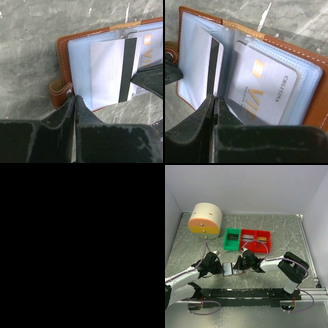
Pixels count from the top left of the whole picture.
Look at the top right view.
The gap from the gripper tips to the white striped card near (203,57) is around 1.5 inches.
